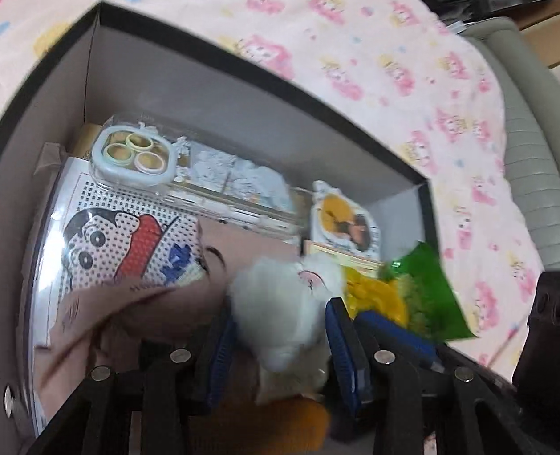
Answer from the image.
Input: Roughly how much farther back than the black box near 237,61 is the pink patterned bedsheet near 327,11?
A. 91.3 centimeters
B. 49.9 centimeters
C. 27.3 centimeters
D. 166.9 centimeters
Output: C. 27.3 centimeters
Input: Say the depth of point 308,43.
A. 36.7 centimeters
B. 60.3 centimeters
Output: A. 36.7 centimeters
Input: Of the two, point 407,277 and point 209,146, which one is farther back?
A. point 407,277
B. point 209,146
Output: A. point 407,277
Input: Say whether point 406,282 is located less than 9 centimeters from the camera that shot this.
A. Yes
B. No
Output: B. No
